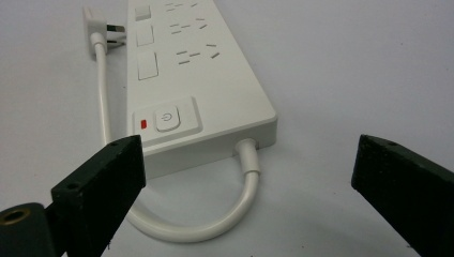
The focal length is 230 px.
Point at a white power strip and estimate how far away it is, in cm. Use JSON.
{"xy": [200, 108], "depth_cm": 13.8}
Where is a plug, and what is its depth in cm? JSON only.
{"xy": [96, 27], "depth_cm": 20.6}
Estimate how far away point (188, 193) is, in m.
0.132
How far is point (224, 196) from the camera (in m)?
0.129
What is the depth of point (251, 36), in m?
0.227
